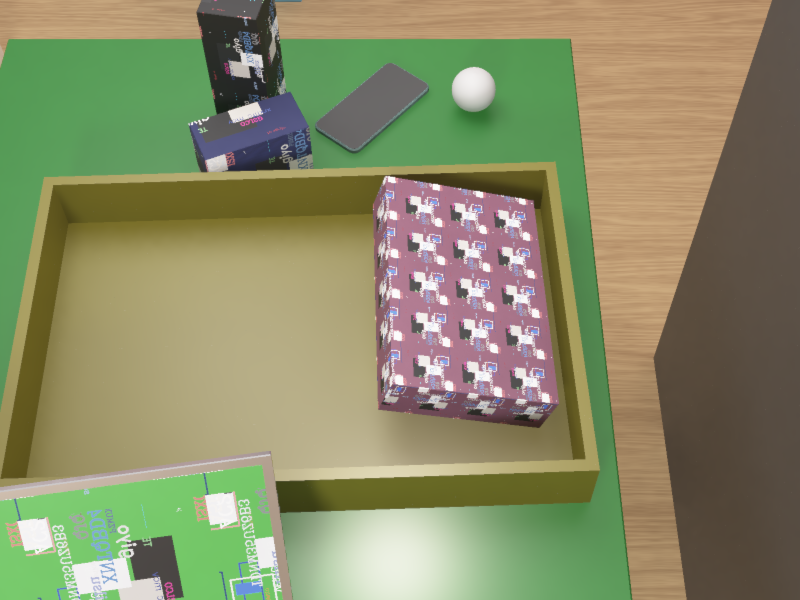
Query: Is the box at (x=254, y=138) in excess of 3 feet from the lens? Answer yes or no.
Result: Yes
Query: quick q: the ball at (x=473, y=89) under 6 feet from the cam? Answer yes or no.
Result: Yes
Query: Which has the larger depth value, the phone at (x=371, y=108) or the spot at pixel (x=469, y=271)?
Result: The phone at (x=371, y=108)
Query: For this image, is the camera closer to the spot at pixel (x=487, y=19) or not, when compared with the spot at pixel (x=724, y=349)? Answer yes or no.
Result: No
